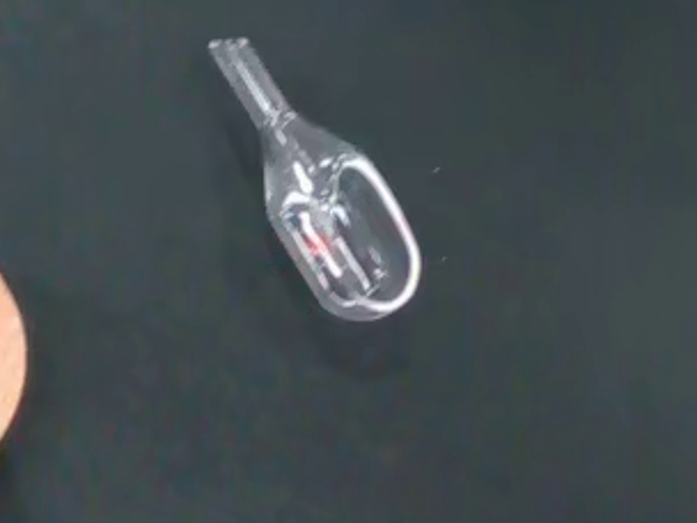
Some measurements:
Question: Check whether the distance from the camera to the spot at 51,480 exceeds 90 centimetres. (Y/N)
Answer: N

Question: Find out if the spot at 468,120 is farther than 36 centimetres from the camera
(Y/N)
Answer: Y

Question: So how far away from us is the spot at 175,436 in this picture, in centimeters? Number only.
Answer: 38.7

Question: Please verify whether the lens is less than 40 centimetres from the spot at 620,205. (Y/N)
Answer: N

